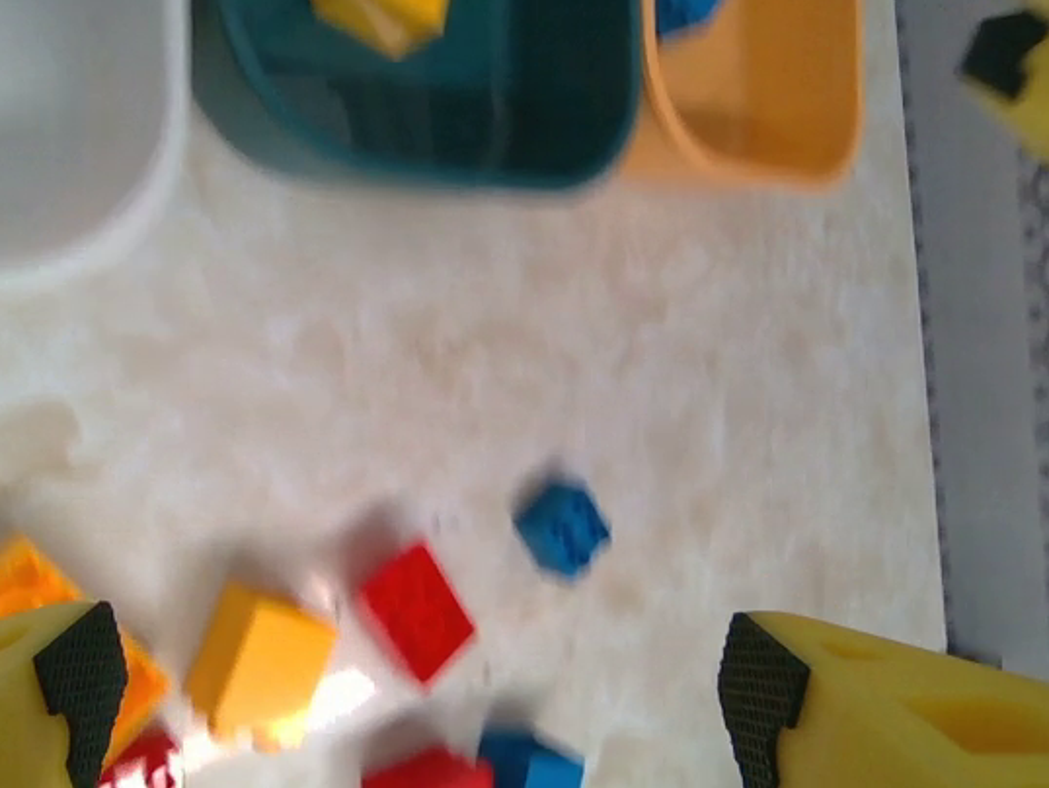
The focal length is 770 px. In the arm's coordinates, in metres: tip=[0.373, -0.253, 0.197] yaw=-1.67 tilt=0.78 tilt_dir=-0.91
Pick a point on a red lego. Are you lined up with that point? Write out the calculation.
Red lego: at (410, 601)
Where the gripper would land, going straight down: (87, 497)
Error right in the picture ≈ 0.108 m
Error up in the picture ≈ -0.042 m
Picture right, in the arm's axes = (cos(yaw), sin(yaw)) = (cos(-1.67), sin(-1.67)) = (-0.099, -0.995)
Picture up, in the arm's axes = (-sin(yaw), cos(yaw)) = (0.995, -0.099)
Move = error right · picture right + error up · picture up = 0.108 · (-0.099, -0.995) + (-0.042) · (0.995, -0.099) = (-0.052, -0.103) m
Target = tip + move = (0.373, -0.253) + (-0.052, -0.103) = (0.321, -0.356) m
Distance to move = √((-0.052)² + (-0.103)²) = 0.115 m
Lined up (within 0.02 m)? 0.115 ≥ 0.02, so no
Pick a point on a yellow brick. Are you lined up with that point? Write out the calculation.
Yellow brick: at (262, 660)
Where the gripper would land, going straight down: (87, 497)
Error right in the picture ≈ 0.046 m
Error up in the picture ≈ -0.051 m
Picture right, in the arm's axes = (cos(yaw), sin(yaw)) = (cos(-1.67), sin(-1.67)) = (-0.099, -0.995)
Picture up, in the arm's axes = (-sin(yaw), cos(yaw)) = (0.995, -0.099)
Move = error right · picture right + error up · picture up = 0.046 · (-0.099, -0.995) + (-0.051) · (0.995, -0.099) = (-0.055, -0.041) m
Target = tip + move = (0.373, -0.253) + (-0.055, -0.041) = (0.318, -0.294) m
Distance to move = √((-0.055)² + (-0.041)²) = 0.069 m
Lined up (within 0.02 m)? 0.069 ≥ 0.02, so no
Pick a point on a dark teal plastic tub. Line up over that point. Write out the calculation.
Dark teal plastic tub: at (521, 96)
Where the gripper would land, going straight down: (87, 497)
Error right in the picture ≈ 0.164 m
Error up in the picture ≈ 0.161 m
Picture right, in the arm's axes = (cos(yaw), sin(yaw)) = (cos(-1.67), sin(-1.67)) = (-0.099, -0.995)
Picture up, in the arm's axes = (-sin(yaw), cos(yaw)) = (0.995, -0.099)
Move = error right · picture right + error up · picture up = 0.164 · (-0.099, -0.995) + 0.161 · (0.995, -0.099) = (0.144, -0.179) m
Target = tip + move = (0.373, -0.253) + (0.144, -0.179) = (0.517, -0.432) m
Distance to move = √(0.144² + (-0.179)²) = 0.230 m
Lined up already (within 0.02 m)? 0.230 ≥ 0.02, so no
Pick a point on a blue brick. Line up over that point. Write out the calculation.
Blue brick: at (560, 525)
Where the gripper would land, going straight down: (87, 497)
Error right in the picture ≈ 0.184 m
Error up in the picture ≈ -0.020 m
Picture right, in the arm's axes = (cos(yaw), sin(yaw)) = (cos(-1.67), sin(-1.67)) = (-0.099, -0.995)
Picture up, in the arm's axes = (-sin(yaw), cos(yaw)) = (0.995, -0.099)
Move = error right · picture right + error up · picture up = 0.184 · (-0.099, -0.995) + (-0.020) · (0.995, -0.099) = (-0.038, -0.181) m
Target = tip + move = (0.373, -0.253) + (-0.038, -0.181) = (0.335, -0.434) m
Distance to move = √((-0.038)² + (-0.181)²) = 0.185 m
Lined up already (within 0.02 m)? 0.185 ≥ 0.02, so no
